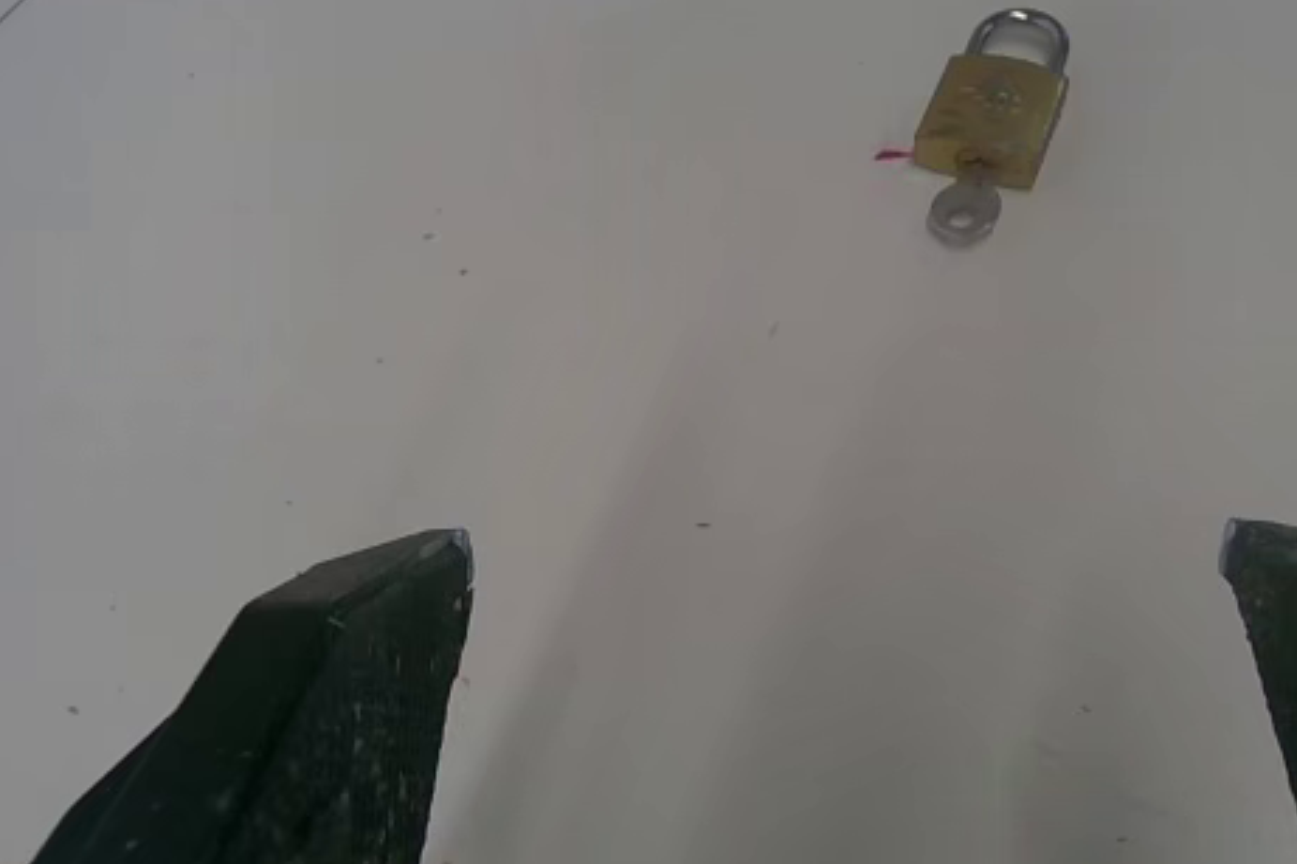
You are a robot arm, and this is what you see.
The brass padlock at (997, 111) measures 1.0 inches across.
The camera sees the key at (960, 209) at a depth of 8.1 inches.
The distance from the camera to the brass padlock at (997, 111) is 8.2 inches.
